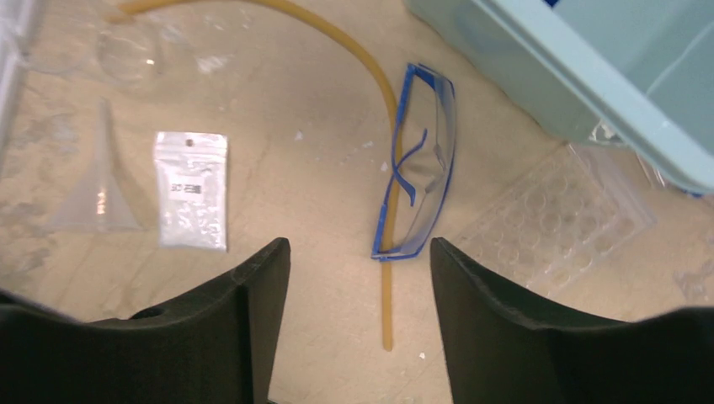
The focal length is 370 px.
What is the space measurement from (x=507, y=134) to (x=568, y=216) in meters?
0.083

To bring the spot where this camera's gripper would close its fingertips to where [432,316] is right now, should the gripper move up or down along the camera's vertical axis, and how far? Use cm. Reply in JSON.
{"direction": "down", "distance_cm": 7.6}

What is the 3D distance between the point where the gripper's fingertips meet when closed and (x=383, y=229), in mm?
147

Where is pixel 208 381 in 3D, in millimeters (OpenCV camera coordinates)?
(-30, 33, 70)

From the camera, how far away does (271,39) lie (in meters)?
0.278

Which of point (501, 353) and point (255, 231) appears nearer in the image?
point (501, 353)

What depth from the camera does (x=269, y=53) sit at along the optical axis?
0.916ft

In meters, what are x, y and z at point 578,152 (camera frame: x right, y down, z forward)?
(0.168, -0.043, 0.283)

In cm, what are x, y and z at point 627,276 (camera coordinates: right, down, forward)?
(21.7, 5.6, 29.8)

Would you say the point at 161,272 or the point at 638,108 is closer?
the point at 638,108

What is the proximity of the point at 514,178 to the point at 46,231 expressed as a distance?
39.0 centimetres

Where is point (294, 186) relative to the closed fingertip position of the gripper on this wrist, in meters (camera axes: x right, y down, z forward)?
(-0.054, -0.033, 0.145)

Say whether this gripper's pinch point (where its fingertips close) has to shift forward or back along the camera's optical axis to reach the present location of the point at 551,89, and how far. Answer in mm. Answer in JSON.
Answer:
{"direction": "forward", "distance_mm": 46}

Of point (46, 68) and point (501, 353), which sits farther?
point (46, 68)

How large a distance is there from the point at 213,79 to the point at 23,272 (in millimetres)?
236

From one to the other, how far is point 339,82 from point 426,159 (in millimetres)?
90

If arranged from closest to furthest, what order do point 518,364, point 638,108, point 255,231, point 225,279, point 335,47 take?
point 518,364, point 225,279, point 638,108, point 335,47, point 255,231

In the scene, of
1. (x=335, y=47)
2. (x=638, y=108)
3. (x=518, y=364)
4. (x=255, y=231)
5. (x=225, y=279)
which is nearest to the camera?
(x=518, y=364)

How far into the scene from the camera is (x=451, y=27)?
22.9 centimetres

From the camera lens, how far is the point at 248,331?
0.304ft

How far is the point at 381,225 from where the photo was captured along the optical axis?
29.4 centimetres

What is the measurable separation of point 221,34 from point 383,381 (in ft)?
1.031

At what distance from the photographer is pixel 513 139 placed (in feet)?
0.932

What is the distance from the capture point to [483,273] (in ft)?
0.340

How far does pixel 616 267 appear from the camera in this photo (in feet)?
0.973

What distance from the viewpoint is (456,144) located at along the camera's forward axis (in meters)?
0.286

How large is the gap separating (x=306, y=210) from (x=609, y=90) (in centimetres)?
21.7
